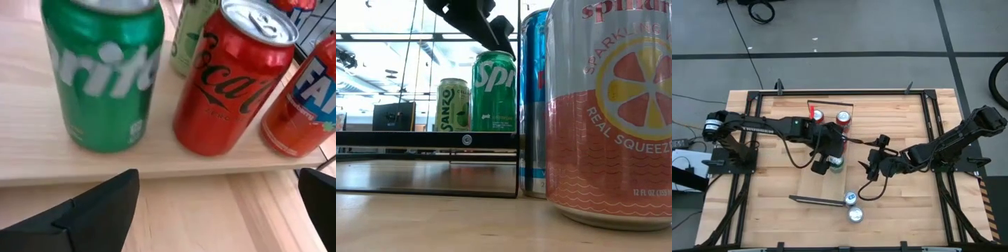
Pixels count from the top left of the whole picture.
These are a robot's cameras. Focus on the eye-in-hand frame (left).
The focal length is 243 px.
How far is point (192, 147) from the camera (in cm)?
21.6
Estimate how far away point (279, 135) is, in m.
0.245
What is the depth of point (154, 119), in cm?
23.9
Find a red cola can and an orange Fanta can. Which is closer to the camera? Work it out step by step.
Red cola can: pixel (232, 82), depth ≈ 15.7 cm
Orange Fanta can: pixel (320, 97), depth ≈ 19.8 cm
Comparison: 15.7 < 19.8
Closer: red cola can
